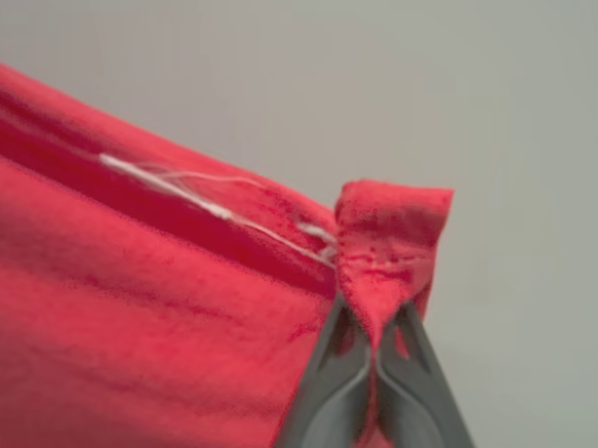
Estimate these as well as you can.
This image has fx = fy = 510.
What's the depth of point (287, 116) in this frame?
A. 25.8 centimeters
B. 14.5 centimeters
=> A
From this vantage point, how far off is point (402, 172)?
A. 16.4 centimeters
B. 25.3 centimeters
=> B
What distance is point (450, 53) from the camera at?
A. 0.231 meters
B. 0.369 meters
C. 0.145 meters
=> A
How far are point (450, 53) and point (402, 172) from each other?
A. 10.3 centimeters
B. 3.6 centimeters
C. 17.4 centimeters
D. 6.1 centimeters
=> D
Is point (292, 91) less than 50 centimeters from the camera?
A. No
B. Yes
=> B
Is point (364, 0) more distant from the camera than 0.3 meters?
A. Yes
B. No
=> B
